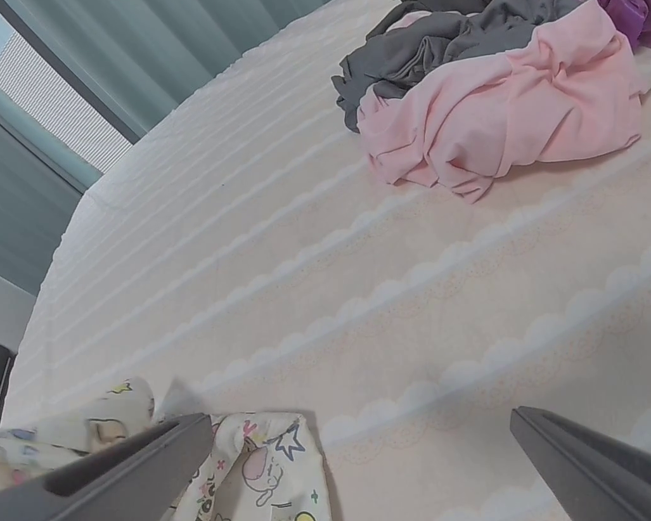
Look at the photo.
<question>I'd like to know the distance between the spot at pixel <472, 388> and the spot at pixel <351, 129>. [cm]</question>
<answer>~30.7 centimetres</answer>
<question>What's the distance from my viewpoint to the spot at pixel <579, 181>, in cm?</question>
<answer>~19.3 centimetres</answer>
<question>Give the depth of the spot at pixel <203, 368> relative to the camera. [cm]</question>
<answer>~29.4 centimetres</answer>
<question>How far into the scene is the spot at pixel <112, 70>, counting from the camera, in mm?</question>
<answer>~1186 millimetres</answer>
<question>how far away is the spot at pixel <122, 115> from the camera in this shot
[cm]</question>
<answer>~139.9 centimetres</answer>
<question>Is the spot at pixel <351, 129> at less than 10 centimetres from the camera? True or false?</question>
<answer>false</answer>
